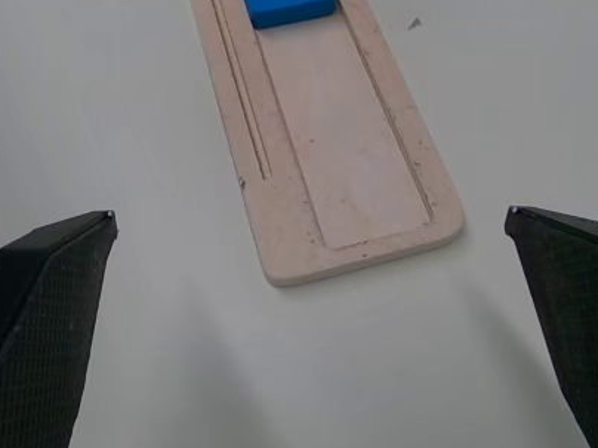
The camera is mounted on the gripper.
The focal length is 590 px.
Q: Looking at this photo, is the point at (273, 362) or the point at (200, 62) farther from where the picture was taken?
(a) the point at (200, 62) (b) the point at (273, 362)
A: a
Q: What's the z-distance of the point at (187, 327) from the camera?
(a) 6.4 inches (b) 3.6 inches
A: a
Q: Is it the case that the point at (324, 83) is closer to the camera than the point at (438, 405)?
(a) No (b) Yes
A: a
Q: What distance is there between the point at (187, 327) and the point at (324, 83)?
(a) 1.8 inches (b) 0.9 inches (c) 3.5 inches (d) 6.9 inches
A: c
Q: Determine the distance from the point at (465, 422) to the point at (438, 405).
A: 0.3 inches
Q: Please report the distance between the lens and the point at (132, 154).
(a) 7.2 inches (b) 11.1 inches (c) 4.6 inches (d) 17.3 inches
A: a
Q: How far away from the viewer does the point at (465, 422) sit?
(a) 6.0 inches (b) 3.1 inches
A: a
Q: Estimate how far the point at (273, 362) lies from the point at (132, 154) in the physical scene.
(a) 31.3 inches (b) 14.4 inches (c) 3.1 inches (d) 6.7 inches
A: c
